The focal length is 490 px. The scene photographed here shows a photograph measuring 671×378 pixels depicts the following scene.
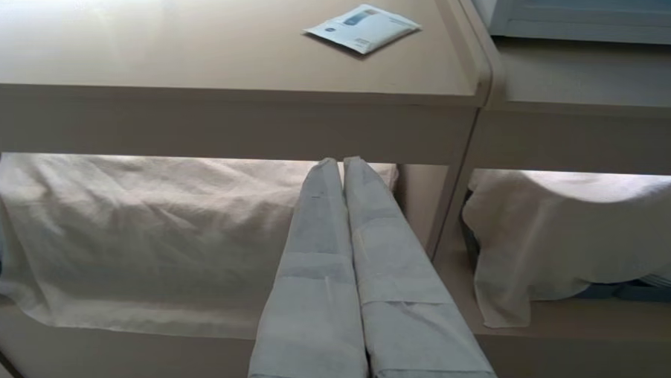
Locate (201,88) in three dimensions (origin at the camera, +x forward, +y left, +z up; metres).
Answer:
(0.520, 0.147, 0.109)

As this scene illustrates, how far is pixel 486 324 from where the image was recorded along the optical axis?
35.78 inches

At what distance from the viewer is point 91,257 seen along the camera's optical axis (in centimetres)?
85.9

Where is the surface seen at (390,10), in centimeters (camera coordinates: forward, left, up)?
(68.8, -7.5, 24.7)

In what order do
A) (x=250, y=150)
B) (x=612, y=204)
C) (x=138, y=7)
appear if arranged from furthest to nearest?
1. (x=612, y=204)
2. (x=138, y=7)
3. (x=250, y=150)

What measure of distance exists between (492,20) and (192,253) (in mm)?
596

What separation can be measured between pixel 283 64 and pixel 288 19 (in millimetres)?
123

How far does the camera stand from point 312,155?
1.921 feet

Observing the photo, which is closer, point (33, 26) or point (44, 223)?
point (33, 26)

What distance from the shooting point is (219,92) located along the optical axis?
52.3 cm

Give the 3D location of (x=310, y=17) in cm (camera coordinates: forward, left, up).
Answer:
(66.2, 3.6, 23.2)

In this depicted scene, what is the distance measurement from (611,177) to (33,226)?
39.69 inches

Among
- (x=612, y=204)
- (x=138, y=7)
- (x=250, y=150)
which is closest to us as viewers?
(x=250, y=150)

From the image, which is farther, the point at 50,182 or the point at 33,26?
the point at 50,182

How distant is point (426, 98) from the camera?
53.5 centimetres

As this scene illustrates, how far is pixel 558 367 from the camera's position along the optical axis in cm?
97.4

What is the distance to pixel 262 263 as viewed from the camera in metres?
0.85

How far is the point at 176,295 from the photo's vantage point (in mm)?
874

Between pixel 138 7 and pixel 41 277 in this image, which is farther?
pixel 41 277

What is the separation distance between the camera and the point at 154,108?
53.4 centimetres

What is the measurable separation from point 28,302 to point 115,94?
0.56 meters

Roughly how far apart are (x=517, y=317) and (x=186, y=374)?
0.67 meters

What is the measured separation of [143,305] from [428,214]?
540 mm
